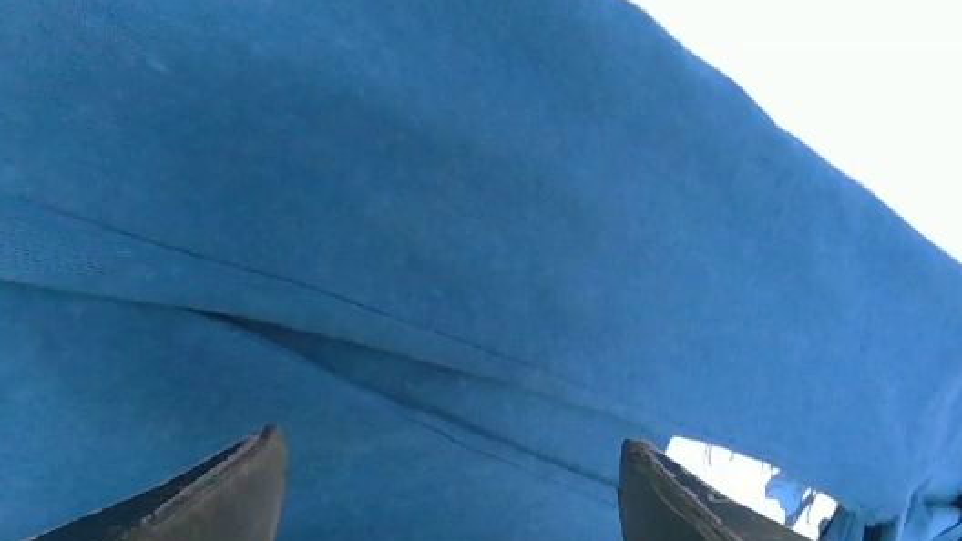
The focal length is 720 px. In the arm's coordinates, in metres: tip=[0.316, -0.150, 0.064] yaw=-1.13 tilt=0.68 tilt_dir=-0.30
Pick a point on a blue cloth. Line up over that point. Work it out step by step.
Blue cloth: at (390, 193)
Going straight down, the gripper lands at: (366, 366)
Gap right in the image ≈ 0.009 m
Gap up in the image ≈ 0.044 m
Image right, in the arm's axes = (cos(yaw), sin(yaw)) = (cos(-1.13), sin(-1.13)) = (0.427, -0.904)
Image up, in the arm's axes = (-sin(yaw), cos(yaw)) = (0.904, 0.427)
Move = gap right × image right + gap up × image up = 0.009 × (0.427, -0.904) + 0.044 × (0.904, 0.427) = (0.044, 0.011) m
Goal = tip + move = (0.316, -0.150) + (0.044, 0.011) = (0.360, -0.139) m
Distance to move = √(0.044² + 0.011²) = 0.045 m
Already lined up (within 0.02 m)? 0.045 ≥ 0.02, so no
